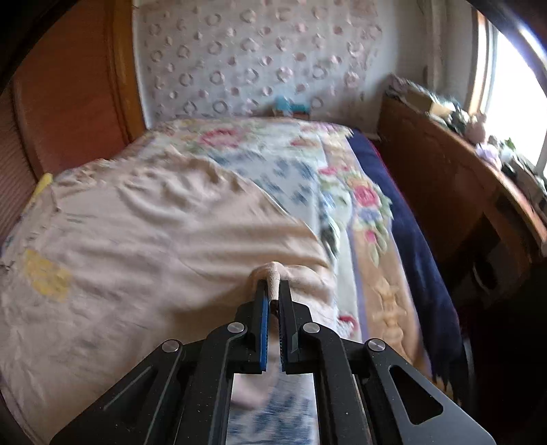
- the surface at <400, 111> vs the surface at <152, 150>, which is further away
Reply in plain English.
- It's the surface at <400, 111>.
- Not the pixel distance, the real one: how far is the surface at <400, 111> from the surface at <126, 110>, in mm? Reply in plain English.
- About 1983 mm, straight-line.
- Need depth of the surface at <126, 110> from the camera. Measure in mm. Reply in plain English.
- I'd say 980 mm.
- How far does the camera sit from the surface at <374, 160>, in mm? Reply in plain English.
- I'd estimate 892 mm.
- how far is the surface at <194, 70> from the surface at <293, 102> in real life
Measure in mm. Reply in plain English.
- Roughly 965 mm.
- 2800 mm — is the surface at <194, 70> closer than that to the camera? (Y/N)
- Y
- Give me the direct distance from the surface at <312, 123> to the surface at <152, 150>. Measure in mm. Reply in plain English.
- Roughly 944 mm.
